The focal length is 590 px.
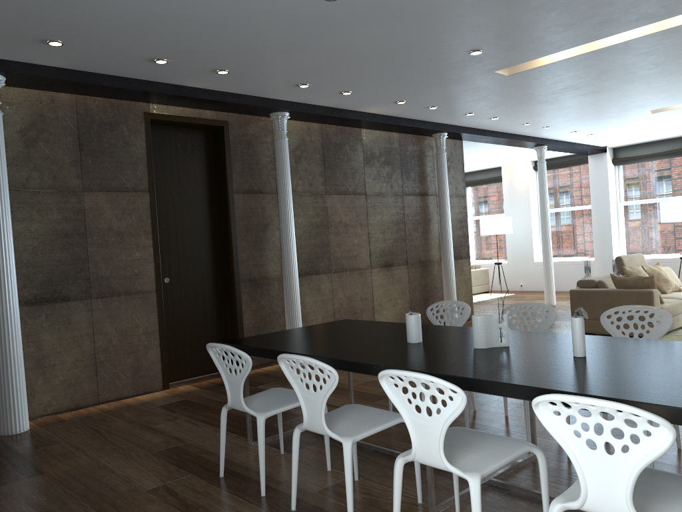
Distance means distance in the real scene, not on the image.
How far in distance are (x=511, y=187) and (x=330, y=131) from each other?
24.5ft

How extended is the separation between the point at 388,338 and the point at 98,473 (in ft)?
6.65

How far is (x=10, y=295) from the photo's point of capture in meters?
4.79

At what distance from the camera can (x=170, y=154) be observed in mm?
6361

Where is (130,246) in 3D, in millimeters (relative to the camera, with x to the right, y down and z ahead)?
(-2060, -95, 5792)

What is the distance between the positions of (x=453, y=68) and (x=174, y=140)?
3.03 meters

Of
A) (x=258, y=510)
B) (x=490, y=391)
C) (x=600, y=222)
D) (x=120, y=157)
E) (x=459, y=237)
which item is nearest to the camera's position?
(x=490, y=391)

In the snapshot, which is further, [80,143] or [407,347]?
[80,143]

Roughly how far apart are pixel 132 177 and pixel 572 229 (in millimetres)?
10299

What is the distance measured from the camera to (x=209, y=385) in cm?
608

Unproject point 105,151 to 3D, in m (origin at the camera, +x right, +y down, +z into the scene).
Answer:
(-2.25, -1.00, 5.66)

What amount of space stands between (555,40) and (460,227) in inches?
177

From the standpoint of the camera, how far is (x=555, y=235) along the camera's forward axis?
13.5 metres

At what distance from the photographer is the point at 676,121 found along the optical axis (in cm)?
962

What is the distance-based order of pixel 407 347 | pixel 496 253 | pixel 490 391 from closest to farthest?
pixel 490 391
pixel 407 347
pixel 496 253

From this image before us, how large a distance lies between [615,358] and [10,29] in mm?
4343

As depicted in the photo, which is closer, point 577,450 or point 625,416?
point 625,416

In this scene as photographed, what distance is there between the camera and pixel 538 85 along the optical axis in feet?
21.9

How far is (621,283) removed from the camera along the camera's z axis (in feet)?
23.3

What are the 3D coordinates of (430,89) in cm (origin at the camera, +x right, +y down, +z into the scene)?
(99, -184, 653)

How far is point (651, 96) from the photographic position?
7659 millimetres

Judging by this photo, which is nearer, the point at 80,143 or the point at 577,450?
the point at 577,450

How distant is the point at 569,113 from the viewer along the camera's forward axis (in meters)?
8.38
